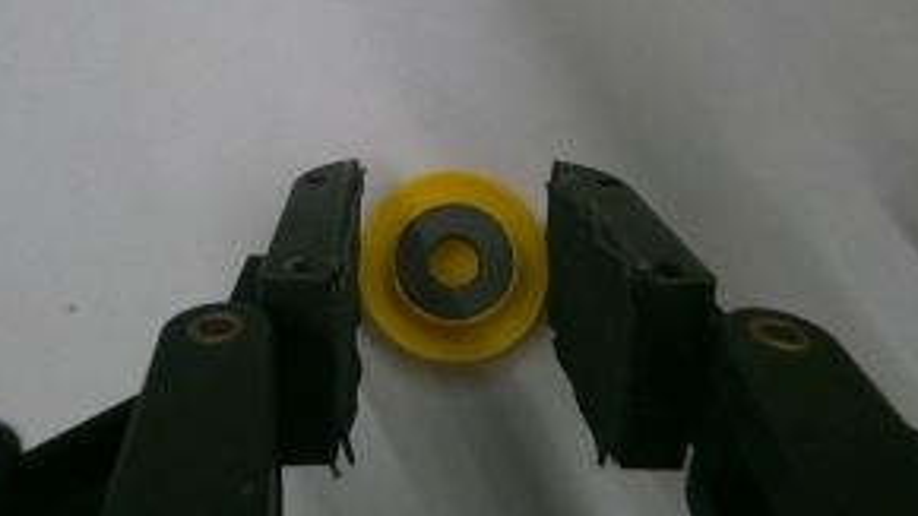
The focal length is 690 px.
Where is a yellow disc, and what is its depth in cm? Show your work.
Pixel: (473, 340)
Edges: (454, 172), (454, 359)
Size in the image = 359 - 172 = 187 px
Physical size: about 3.0 cm
Depth = focal length * physical size / size in the image = 690 * 3.0 / 187 = 11.1 cm
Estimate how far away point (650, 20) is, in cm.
12.7
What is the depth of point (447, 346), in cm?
10.6
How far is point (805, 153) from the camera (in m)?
0.117
